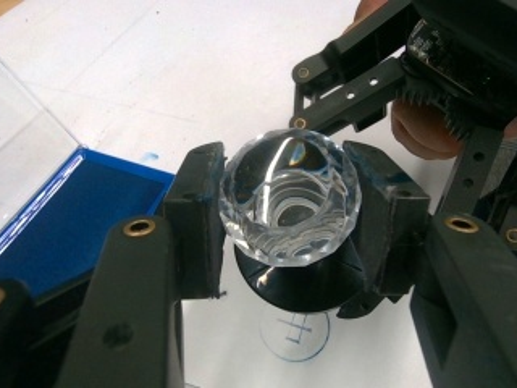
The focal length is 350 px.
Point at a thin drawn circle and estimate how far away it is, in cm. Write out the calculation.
Pixel: (294, 333)
Edge pixels: (260, 331), (326, 339)
Size in the image = √((326 - 260)² + (339 - 331)²) = 66 px
Physical size ≈ 3.7 cm
Depth = focal length × physical size / size in the image = 350 × 3.7 / 66 = 19.6 cm
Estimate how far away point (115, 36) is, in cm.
37.2
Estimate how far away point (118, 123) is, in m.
0.293
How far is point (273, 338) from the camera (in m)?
0.193
